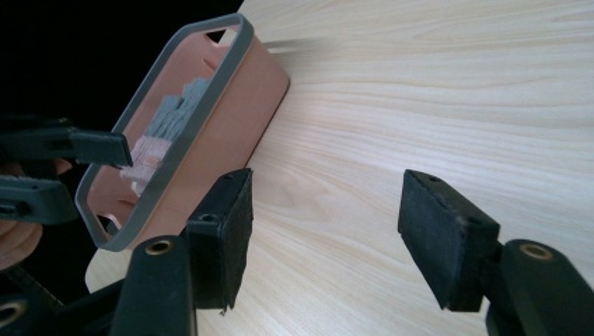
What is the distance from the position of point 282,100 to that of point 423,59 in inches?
6.32

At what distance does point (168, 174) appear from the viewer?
10.82 inches

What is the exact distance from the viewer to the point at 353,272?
0.217 meters

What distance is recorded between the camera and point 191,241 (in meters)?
0.069

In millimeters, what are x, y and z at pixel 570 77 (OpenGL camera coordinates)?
(168, 55, -186)

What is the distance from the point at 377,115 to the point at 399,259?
124 millimetres

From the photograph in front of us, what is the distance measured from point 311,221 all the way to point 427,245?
17.7 centimetres

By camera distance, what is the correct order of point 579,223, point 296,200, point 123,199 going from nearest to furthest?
point 579,223
point 296,200
point 123,199

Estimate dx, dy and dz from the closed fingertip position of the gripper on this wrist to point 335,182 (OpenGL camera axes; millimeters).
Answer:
(24, -6, -148)

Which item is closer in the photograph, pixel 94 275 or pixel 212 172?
pixel 212 172

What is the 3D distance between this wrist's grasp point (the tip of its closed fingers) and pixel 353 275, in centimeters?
12.9

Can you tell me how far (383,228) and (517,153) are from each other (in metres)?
0.096

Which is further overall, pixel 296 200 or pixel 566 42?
pixel 296 200

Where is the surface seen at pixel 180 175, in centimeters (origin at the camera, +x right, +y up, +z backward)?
(-10.9, -0.7, -28.5)

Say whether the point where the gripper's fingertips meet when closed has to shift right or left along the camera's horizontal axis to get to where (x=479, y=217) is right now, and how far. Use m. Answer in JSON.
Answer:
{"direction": "right", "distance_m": 0.032}

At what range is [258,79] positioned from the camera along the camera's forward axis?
32.2 centimetres

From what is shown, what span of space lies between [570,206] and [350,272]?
132mm

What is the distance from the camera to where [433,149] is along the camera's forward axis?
220 mm

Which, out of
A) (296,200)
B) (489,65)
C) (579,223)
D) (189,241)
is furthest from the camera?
(296,200)

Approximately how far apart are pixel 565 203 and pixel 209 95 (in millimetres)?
270

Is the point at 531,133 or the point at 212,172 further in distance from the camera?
the point at 212,172

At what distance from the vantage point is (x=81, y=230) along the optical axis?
0.521m

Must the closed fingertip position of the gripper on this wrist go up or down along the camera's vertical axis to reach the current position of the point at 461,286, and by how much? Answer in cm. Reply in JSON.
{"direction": "down", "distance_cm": 2.1}

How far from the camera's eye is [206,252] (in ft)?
0.226

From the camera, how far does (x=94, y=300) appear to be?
62 millimetres

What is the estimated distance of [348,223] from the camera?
0.775 feet

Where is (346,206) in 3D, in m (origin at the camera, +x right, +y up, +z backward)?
(0.040, -0.031, -0.244)
